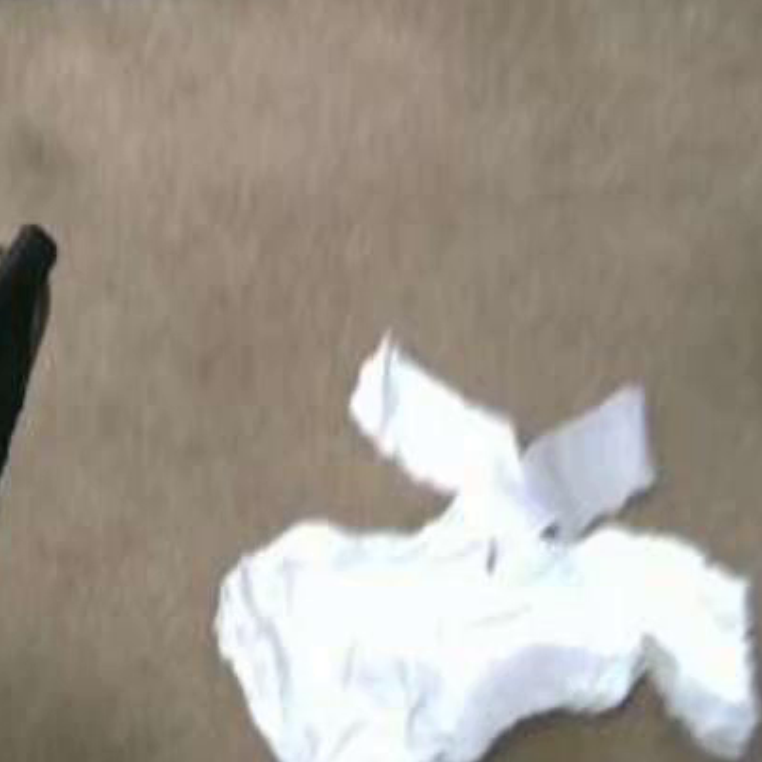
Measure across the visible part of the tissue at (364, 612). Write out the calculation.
Real size ≈ 16.3 cm
Edges: (223, 659), (626, 526)
Apparent size = √((626 − 223)² + (659 − 526)²) = 424 px
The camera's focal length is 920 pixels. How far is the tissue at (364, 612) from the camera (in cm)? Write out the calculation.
Distance from the camera = focal length × real size ÷ apparent size = 920 × 16.3 ÷ 424 = 35.4 cm
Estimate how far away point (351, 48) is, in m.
0.556
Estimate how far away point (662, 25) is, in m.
0.554
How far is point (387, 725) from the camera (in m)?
0.327
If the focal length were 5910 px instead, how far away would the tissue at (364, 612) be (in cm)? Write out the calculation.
Distance from the camera = focal length × real size ÷ apparent size = 5910 × 16.3 ÷ 424 = 227.2 cm
